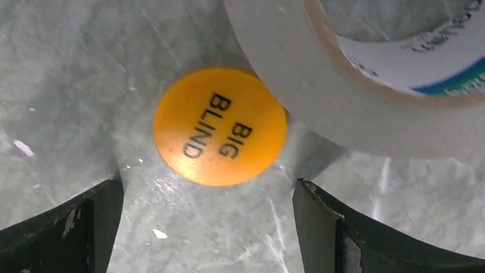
Centering the tool tip on the yellow disc at pixel (221, 127) calls for a sideways translation of 0.2 inches to the right.
The image puts the yellow disc at pixel (221, 127) at a depth of 5.3 inches.
